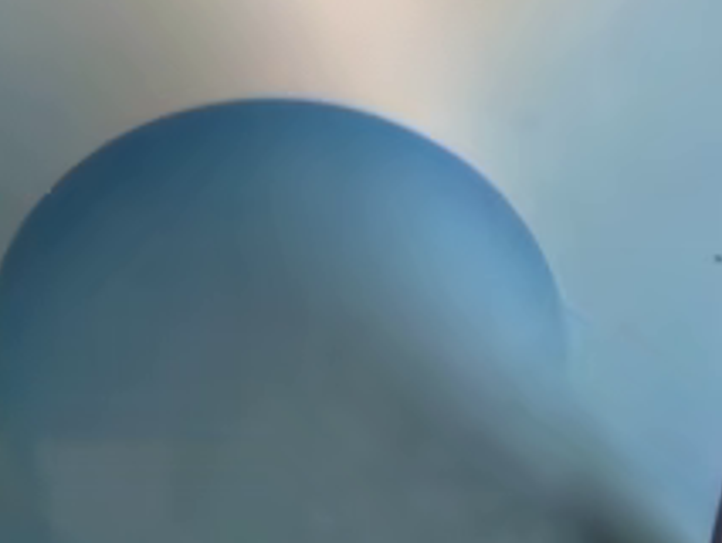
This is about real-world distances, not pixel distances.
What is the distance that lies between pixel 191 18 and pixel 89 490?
3.4 centimetres

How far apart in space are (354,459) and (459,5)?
0.105 feet

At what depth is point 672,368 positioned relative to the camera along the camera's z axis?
0.248 ft

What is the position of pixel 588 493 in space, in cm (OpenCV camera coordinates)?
(1.6, 1.6, 7.9)

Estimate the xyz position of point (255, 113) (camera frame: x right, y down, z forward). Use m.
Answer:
(-0.007, -0.010, 0.067)

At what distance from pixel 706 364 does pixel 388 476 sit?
0.075ft

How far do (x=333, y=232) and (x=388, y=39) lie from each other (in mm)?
13

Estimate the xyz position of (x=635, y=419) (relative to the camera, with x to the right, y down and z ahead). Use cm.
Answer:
(1.9, 1.0, 7.7)

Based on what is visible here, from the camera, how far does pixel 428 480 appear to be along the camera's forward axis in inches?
3.09

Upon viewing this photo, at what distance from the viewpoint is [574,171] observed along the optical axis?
0.229 feet

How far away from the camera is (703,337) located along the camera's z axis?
0.245ft

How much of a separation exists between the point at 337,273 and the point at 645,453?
0.083 ft

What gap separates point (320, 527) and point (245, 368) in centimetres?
1.4

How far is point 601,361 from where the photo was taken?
7.5 cm

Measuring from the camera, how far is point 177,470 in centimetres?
7.7

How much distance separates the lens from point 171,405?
0.247ft

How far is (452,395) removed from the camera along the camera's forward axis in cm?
7.6

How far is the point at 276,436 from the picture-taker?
7.7 cm
